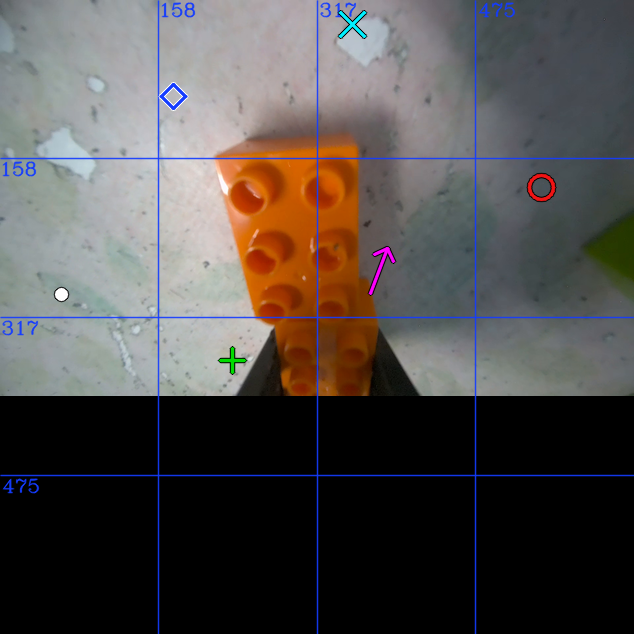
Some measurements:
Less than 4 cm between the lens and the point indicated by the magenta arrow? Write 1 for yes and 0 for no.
0
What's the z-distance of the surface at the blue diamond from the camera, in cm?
6.3 cm, roughly.
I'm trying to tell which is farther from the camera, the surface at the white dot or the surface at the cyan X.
The surface at the white dot is farther.
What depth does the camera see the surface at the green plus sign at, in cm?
The surface at the green plus sign sits about 10.7 cm away.
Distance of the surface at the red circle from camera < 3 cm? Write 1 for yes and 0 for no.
0
